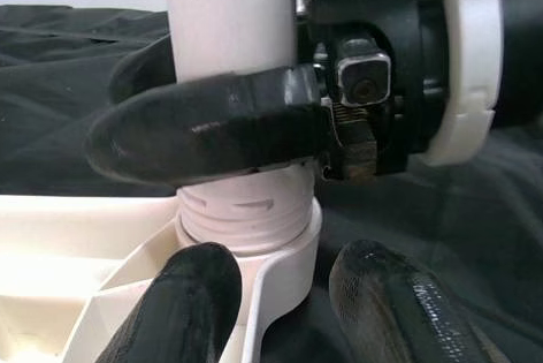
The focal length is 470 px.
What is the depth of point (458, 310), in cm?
6.9
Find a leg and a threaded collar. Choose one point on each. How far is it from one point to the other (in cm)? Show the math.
Leg: pixel (226, 10), depth ≈ 11.6 cm
Threaded collar: pixel (245, 212), depth ≈ 15.6 cm
Difference across the image ≈ 4.8 cm
Depth difference = 15.6 - 11.6 = 4.0 cm
Distance = sqrt(difference across the image^2 + depth difference^2) = sqrt(4.8^2 + 4.0^2) = 6.2 cm
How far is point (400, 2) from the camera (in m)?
0.11
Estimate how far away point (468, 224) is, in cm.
24.2
